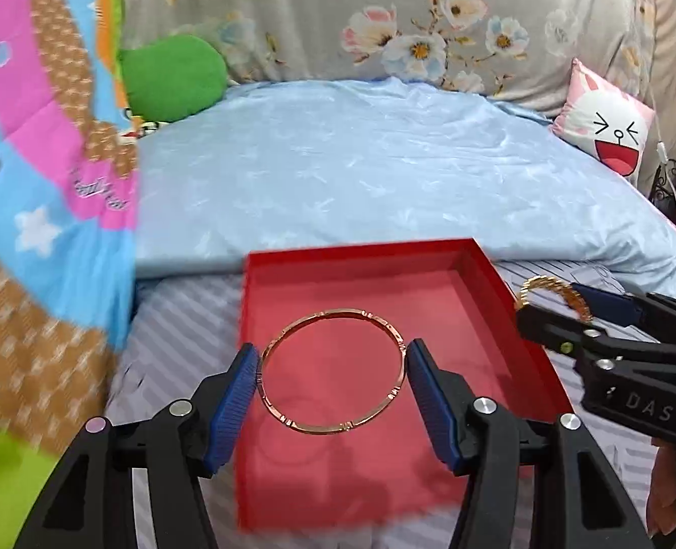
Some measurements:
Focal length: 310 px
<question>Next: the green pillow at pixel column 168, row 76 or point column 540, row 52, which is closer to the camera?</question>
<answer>the green pillow at pixel column 168, row 76</answer>
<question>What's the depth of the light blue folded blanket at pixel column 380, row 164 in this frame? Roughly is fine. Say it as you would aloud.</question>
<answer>four hundred sixty-three millimetres</answer>
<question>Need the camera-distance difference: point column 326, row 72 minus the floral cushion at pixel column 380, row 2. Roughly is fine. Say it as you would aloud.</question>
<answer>one hundred ninety-seven millimetres</answer>
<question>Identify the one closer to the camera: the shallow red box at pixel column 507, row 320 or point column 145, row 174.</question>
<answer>the shallow red box at pixel column 507, row 320</answer>
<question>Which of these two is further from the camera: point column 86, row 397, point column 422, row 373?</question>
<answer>point column 86, row 397</answer>
